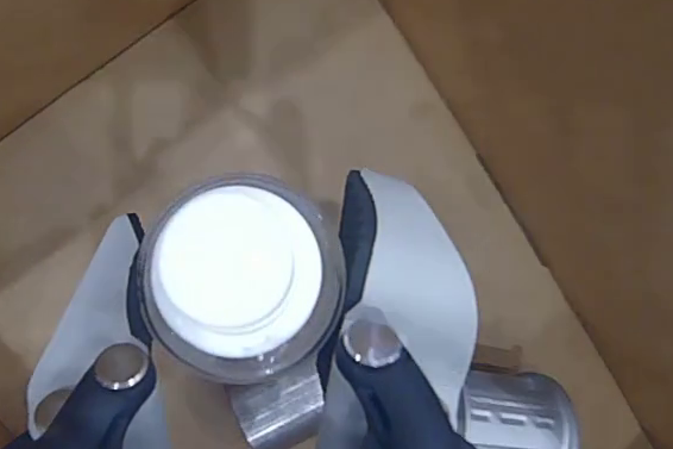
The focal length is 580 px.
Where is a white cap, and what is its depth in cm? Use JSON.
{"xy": [236, 270], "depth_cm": 10.0}
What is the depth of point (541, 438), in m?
0.205
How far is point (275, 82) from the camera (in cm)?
22.7
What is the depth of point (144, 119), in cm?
22.1
